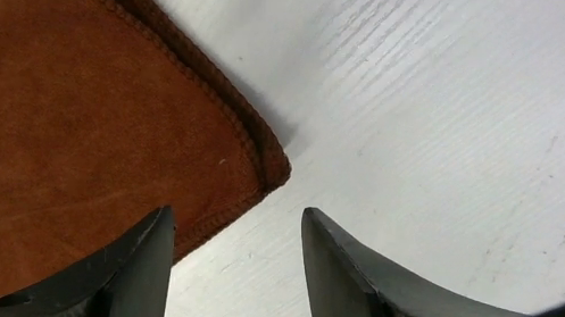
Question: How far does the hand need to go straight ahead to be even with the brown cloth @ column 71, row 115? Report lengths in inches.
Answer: 2.6

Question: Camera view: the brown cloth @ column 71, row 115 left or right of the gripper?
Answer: left

